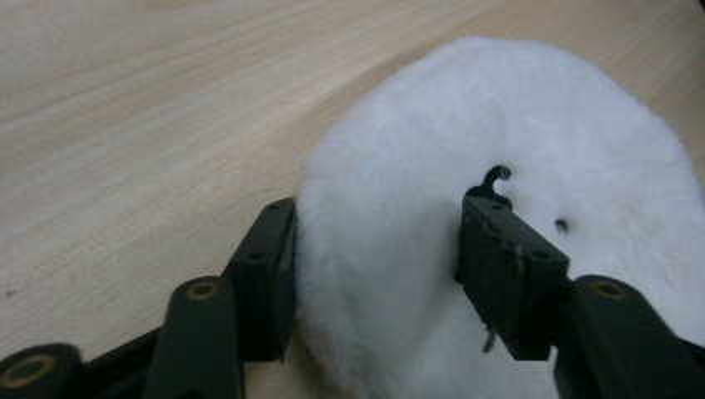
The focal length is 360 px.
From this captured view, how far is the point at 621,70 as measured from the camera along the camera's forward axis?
0.17 m

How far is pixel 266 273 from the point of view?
0.07m

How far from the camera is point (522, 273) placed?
6.6 cm

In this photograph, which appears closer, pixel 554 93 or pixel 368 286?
pixel 368 286

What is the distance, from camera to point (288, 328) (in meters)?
0.08

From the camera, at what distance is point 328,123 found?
12.1 centimetres

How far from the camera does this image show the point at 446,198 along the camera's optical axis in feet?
0.32

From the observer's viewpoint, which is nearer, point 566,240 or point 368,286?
point 368,286

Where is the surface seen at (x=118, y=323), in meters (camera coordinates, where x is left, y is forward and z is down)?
(0.060, 0.091, 0.032)

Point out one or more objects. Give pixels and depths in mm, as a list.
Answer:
- fur (419,143): 94 mm

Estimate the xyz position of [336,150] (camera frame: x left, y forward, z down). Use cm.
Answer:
(0.4, 9.1, -1.2)

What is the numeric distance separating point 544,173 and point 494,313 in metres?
0.05

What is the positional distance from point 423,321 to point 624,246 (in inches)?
2.61

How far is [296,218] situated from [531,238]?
0.05 meters

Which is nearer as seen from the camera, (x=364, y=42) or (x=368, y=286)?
(x=368, y=286)

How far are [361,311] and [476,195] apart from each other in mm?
47

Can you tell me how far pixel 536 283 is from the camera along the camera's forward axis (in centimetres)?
6.5

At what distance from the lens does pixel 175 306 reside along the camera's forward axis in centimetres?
5.9
